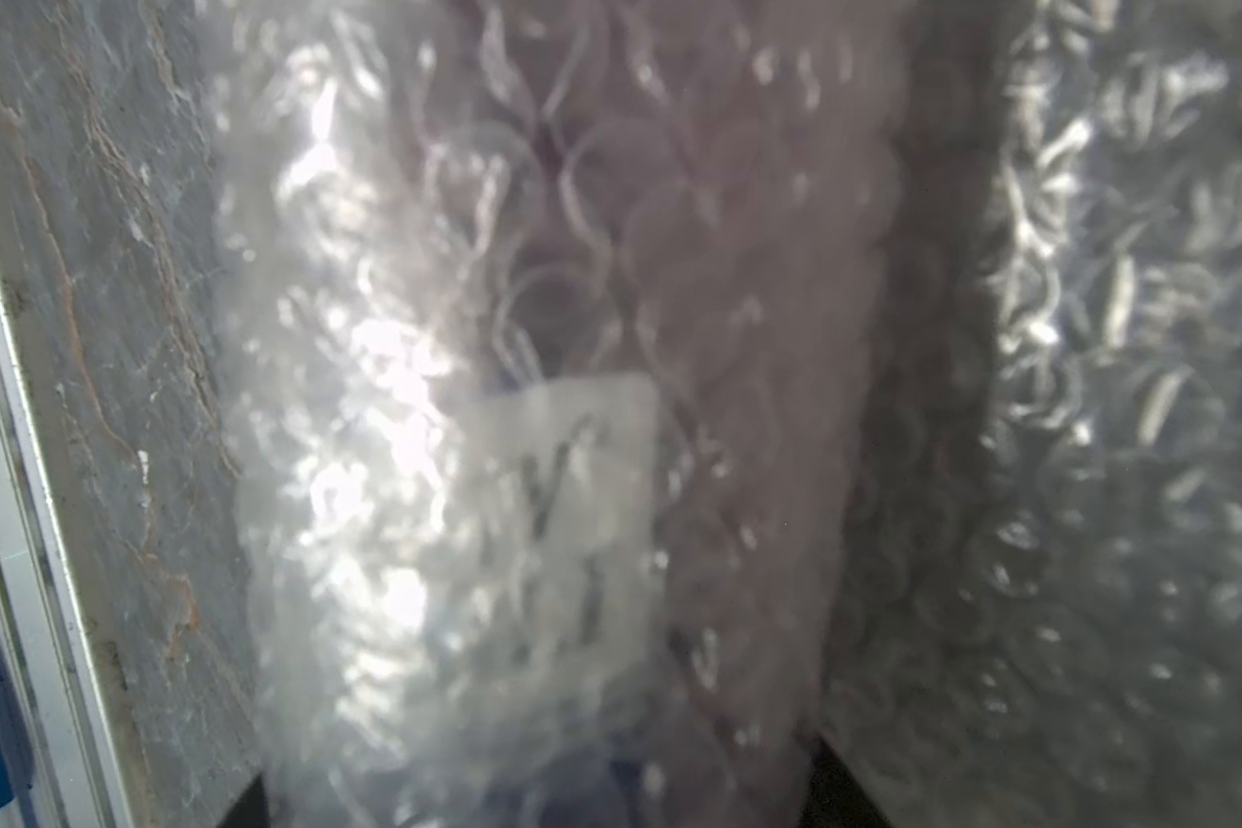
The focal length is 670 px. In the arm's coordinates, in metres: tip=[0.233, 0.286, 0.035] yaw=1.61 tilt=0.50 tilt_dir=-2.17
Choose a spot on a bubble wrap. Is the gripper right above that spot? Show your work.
Bubble wrap: pixel (1194, 649)
Going straight down, the gripper lands at: (635, 610)
Offset right in the image ~ 0.075 m
Offset up in the image ~ 0.015 m (measured in the arm's xy plane; from this camera angle, the point appears below the landing spot)
Image right, in the arm's axes = (cos(yaw), sin(yaw)) = (cos(1.61), sin(1.61)) = (-0.039, 0.999)
Image up, in the arm's axes = (-sin(yaw), cos(yaw)) = (-0.999, -0.039)
Move = offset right * image right + offset up * image up = 0.075 * (-0.039, 0.999) + 0.015 * (-0.999, -0.039) = (-0.018, 0.074) m
New position = tip + move = (0.233, 0.286) + (-0.018, 0.074) = (0.215, 0.360) m
Length of the move = sqrt((-0.018)**2 + 0.074**2) = 0.076 m
Lined up (within 0.02 m)? 0.076 >= 0.02, so no
